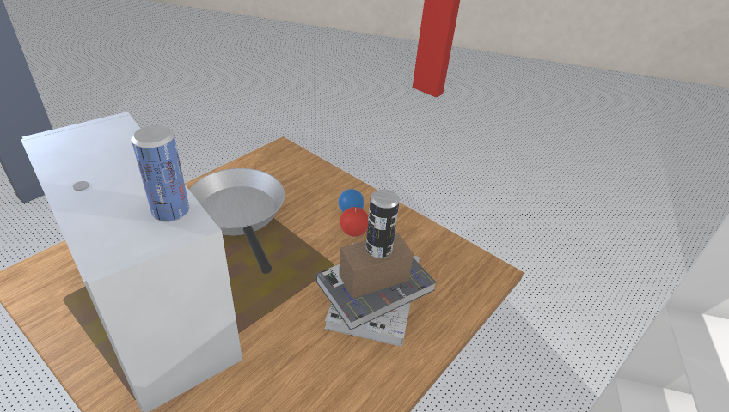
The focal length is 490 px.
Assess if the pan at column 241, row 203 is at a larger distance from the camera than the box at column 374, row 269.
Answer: Yes
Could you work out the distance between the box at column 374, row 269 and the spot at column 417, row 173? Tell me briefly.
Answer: They're about 160.7 centimeters apart.
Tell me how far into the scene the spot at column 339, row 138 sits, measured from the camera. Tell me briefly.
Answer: Depth: 271.6 centimeters.
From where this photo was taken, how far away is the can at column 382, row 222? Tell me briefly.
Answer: The depth is 88.3 centimeters.
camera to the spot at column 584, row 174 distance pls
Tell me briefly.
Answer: Depth: 259.6 centimeters.
